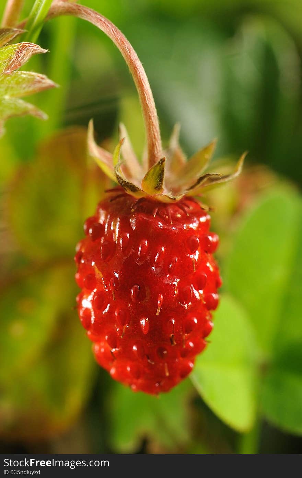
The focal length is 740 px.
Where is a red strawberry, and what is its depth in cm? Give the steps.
Location: (146, 248)
Edges: (106, 19), (158, 392)
Span in the image = sqrt((158 - 106)**2 + (392 - 19)**2) = 377 px
True span ~ 2.7 cm
Distance = focal length * true span / span in the image = 740 * 2.7 / 377 = 5.3 cm
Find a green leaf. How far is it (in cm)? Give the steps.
Location: (229, 368)
Edges: (226, 295), (232, 427)
Span in the image = sqrt((232 - 226)**2 + (427 - 295)**2) = 132 px
True span ~ 1.2 cm
Distance = focal length * true span / span in the image = 740 * 1.2 / 132 = 6.7 cm
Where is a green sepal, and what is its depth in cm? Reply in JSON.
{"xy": [216, 178], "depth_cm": 5.4}
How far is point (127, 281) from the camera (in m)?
0.05
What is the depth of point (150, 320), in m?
0.05
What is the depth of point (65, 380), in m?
0.08
